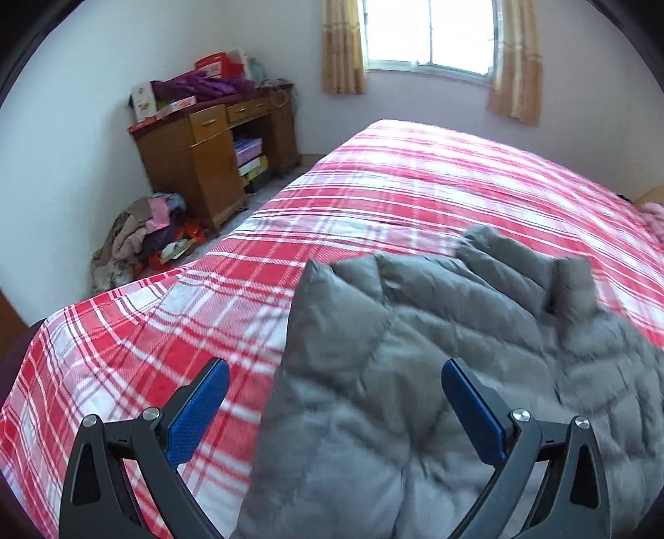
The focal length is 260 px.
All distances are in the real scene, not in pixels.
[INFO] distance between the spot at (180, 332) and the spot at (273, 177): 189 centimetres
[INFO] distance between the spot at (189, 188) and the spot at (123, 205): 49 centimetres
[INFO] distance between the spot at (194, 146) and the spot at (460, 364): 139 centimetres
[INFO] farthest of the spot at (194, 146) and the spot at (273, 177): the spot at (273, 177)
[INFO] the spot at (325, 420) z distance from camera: 13 centimetres
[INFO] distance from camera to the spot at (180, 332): 23 centimetres
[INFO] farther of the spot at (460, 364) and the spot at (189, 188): the spot at (189, 188)
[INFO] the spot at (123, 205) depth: 112 centimetres
